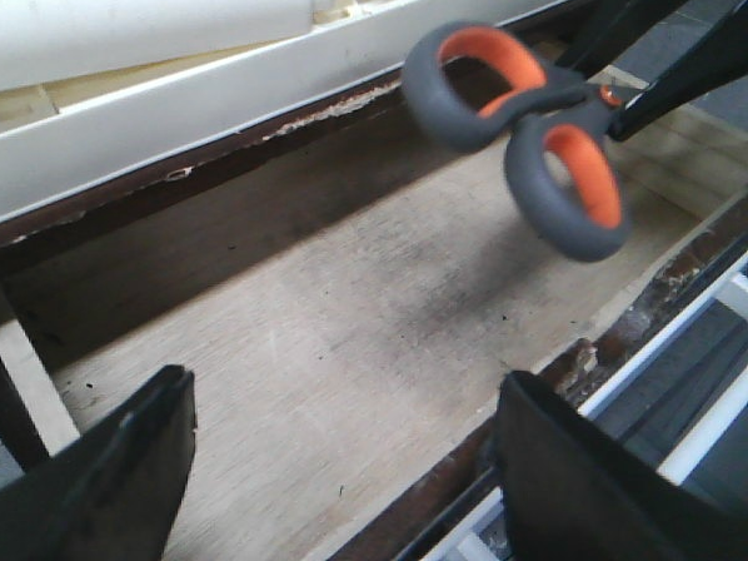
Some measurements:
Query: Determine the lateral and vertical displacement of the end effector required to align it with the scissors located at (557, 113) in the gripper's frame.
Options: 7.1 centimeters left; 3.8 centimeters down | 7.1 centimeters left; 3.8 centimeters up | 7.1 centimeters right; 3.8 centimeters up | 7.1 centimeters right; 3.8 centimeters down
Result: 7.1 centimeters right; 3.8 centimeters up
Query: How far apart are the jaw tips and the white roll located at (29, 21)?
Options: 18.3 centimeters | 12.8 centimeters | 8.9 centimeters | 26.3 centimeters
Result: 12.8 centimeters
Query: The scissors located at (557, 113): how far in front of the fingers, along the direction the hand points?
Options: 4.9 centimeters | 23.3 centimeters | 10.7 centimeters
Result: 10.7 centimeters
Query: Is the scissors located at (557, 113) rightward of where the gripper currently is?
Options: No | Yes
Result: Yes
